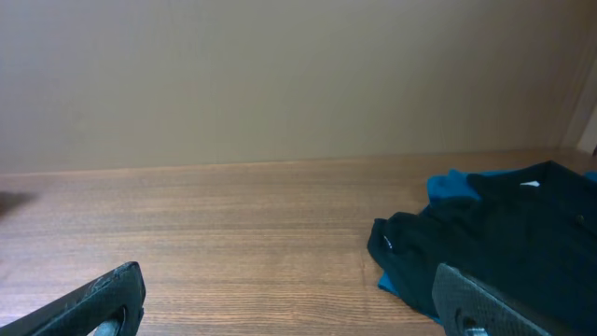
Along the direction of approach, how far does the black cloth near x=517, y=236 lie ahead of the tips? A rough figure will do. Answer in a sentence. The axial distance from the jaws to the black cloth near x=517, y=236 is 8 inches.
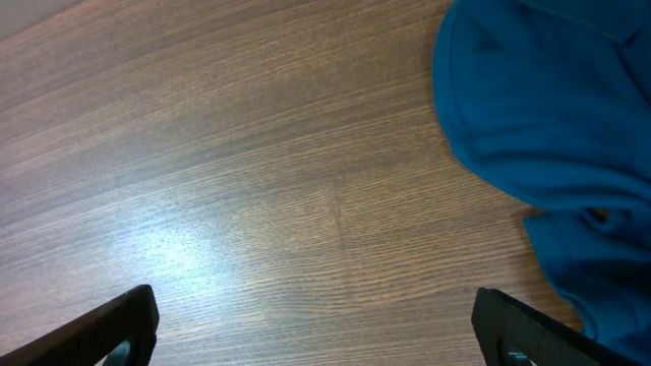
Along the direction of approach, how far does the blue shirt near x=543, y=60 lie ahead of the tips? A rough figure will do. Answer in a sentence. The axial distance from the jaws to the blue shirt near x=543, y=60 is 7 inches.
